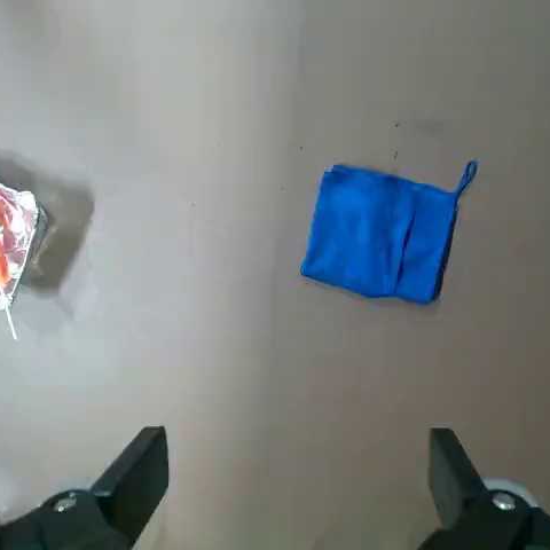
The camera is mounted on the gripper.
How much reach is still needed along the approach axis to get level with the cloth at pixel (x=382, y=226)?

0.401 m

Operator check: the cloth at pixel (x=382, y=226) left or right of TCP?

right

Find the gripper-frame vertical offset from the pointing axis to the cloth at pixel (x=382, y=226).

up by 0.071 m

